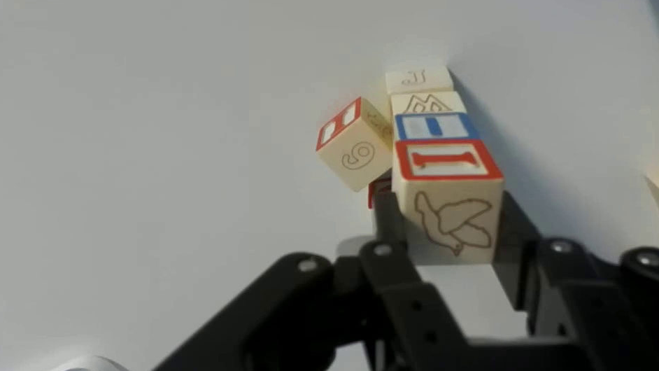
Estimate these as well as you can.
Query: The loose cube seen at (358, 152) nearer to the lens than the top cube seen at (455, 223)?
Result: no
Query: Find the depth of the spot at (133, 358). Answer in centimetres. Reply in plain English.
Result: I'd say 37.3 cm.
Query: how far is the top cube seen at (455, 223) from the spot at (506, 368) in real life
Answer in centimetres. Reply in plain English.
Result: Around 6.9 cm, point to point.
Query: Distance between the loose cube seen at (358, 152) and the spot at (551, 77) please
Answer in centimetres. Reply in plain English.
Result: ~10.4 cm
